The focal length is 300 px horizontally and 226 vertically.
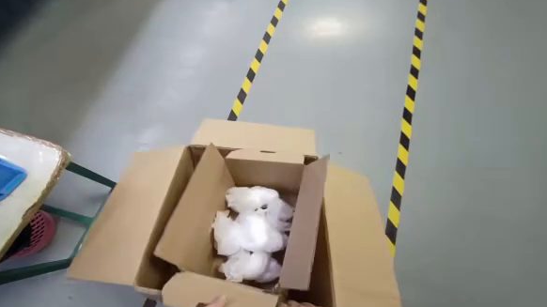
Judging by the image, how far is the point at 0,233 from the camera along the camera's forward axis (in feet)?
1.36

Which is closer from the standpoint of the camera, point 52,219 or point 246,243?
point 246,243

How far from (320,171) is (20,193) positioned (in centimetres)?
53.6

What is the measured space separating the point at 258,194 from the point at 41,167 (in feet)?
1.51

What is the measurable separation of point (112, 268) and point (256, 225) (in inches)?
12.14

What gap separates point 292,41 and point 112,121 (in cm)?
96.5

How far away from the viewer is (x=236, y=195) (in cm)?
69.2

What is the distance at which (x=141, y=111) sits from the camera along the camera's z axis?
118.1 centimetres

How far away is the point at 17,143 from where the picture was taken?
47.1cm

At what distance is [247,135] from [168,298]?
0.50 metres

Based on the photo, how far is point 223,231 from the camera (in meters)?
0.62

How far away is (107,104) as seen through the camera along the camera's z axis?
1184 mm

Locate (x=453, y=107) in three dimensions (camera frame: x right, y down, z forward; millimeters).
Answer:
(772, -272, 1491)

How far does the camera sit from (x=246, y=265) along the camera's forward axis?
60.3 cm

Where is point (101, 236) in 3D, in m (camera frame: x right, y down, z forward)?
(-0.357, 0.232, 0.563)

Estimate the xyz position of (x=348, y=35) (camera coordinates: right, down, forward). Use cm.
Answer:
(34.3, -74.7, 147.9)

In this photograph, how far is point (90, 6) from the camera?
1.38 metres

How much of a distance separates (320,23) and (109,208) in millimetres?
1466

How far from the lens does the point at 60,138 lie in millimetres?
1076
